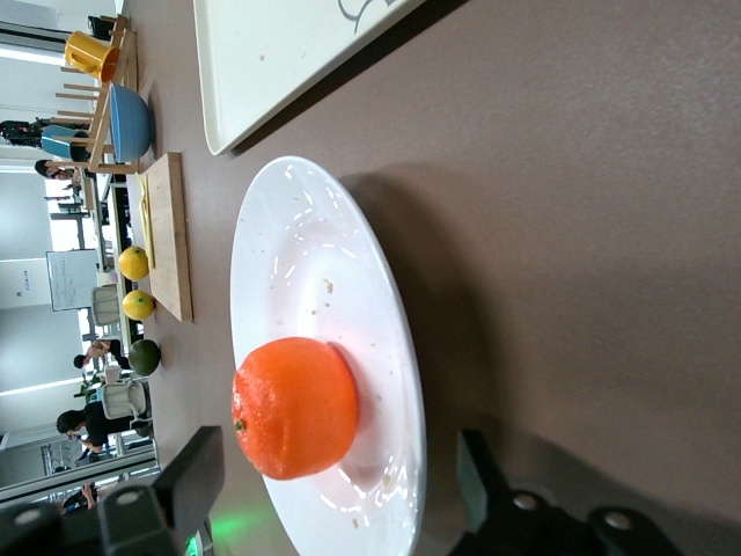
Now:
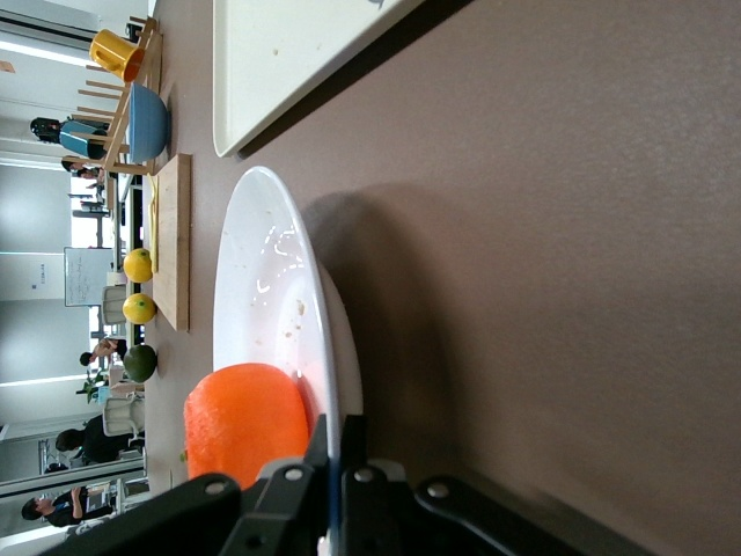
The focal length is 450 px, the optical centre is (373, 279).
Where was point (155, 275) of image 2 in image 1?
[152, 271]
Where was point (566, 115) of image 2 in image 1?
[513, 117]
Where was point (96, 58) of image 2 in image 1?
[72, 61]
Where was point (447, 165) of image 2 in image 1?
[425, 157]
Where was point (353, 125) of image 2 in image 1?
[342, 125]
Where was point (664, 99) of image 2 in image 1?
[577, 106]
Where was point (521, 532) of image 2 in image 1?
on the gripper
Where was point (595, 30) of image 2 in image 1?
[529, 52]
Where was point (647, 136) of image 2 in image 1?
[569, 133]
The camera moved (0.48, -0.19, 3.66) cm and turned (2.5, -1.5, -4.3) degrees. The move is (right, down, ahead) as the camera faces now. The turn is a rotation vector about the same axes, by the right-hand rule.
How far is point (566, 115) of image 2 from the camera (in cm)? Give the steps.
Same point in image 1: (513, 117)
Lens distortion: small
Without the rotation = (513, 117) rotated by (-2.5, 1.5, 4.3) degrees = (535, 149)
Parallax in y = 149 − 115 = 34 px
Pixels from centre = 149 − 279 = -130 px
Depth = (focal length × move down − pixels from centre × move ahead) / parallax = (450 × (-0.19) − (-130) × 3.66) / 34 = (-85.5 − (-475.8)) / 34 = 390.3 / 34 = 11.5 cm
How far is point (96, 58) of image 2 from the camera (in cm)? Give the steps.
Same point in image 1: (72, 61)
Lens distortion: small
Without the rotation = (72, 61) rotated by (-2.5, 1.5, 4.3) degrees = (110, 68)
Parallax in x = 110 − 96 = 14 px
Pixels from centre = 110 − 373 = -263 px
Depth = (focal length × move right − pixels from centre × move ahead) / parallax = (450 × 0.48 − (-263) × 3.66) / 14 = (216 − (-962.58)) / 14 = 1178.58 / 14 = 84.2 cm
